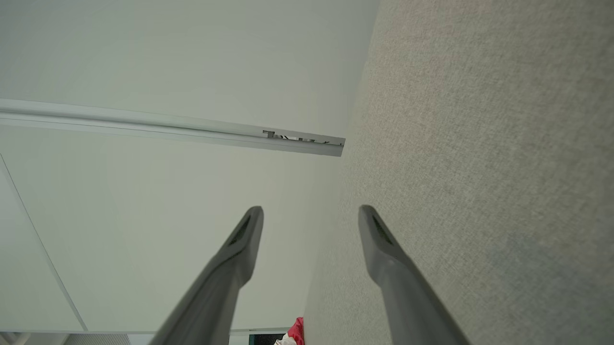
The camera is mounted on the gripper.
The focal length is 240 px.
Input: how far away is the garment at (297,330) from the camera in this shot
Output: 24.5 inches
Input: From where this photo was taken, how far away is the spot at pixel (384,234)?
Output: 3.5 inches
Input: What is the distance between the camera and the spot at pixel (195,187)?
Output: 30.7 inches
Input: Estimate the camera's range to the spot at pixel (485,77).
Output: 5.5 inches
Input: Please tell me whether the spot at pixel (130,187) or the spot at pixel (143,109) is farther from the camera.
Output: the spot at pixel (130,187)
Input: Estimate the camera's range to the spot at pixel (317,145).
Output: 30.2 inches
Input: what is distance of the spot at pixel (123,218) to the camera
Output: 31.7 inches
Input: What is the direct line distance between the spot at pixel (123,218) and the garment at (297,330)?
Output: 27.3 inches
